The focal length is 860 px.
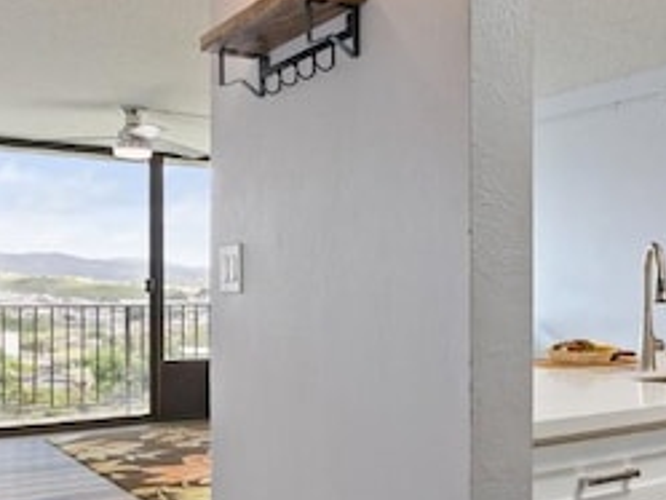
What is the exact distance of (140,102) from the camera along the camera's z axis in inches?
231

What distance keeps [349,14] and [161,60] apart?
3.33 m

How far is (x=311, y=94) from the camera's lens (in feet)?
5.79

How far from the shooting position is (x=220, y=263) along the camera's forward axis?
6.99 ft

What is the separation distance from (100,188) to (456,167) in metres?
6.53

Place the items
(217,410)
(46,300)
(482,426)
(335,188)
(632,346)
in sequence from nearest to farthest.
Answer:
(482,426) < (335,188) < (217,410) < (632,346) < (46,300)

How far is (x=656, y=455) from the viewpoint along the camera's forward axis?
5.37ft

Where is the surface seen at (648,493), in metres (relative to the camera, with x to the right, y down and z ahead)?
(0.62, 0.48, 1.61)

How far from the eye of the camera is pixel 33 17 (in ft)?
13.3

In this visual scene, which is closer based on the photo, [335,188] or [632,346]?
[335,188]

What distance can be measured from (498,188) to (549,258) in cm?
406

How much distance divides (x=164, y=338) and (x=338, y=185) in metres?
6.15

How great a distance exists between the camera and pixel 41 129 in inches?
265

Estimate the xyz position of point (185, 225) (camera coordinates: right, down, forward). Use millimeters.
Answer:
(-1236, -196, 7794)

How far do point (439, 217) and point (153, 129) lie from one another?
4.91m

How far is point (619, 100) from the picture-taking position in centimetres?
473

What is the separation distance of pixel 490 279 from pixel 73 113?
5.28m

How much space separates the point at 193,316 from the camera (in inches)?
309

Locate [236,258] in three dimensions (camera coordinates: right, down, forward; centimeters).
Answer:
(-21, 2, 206)

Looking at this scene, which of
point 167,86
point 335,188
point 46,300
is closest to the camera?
point 335,188

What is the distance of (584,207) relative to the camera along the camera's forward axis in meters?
4.99

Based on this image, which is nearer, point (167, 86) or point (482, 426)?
point (482, 426)

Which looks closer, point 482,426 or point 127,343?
point 482,426
